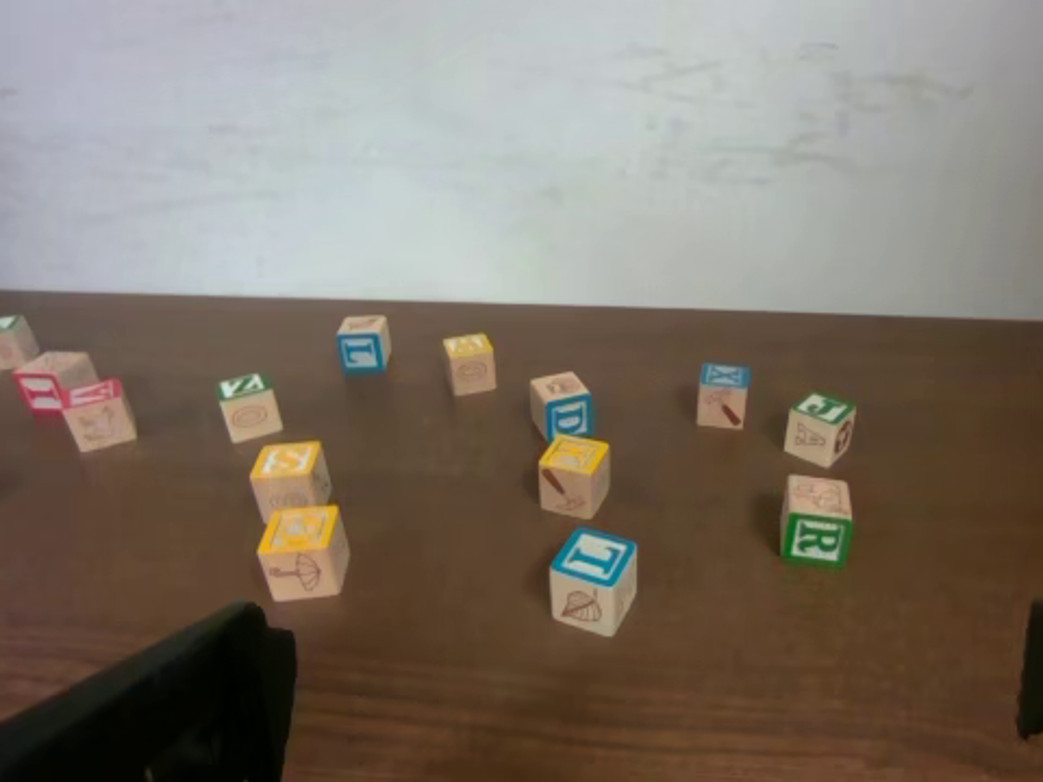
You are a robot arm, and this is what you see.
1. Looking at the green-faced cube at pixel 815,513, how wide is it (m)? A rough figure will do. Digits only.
0.03
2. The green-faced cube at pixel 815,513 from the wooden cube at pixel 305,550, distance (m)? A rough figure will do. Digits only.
0.24
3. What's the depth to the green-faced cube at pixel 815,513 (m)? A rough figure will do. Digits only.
0.34
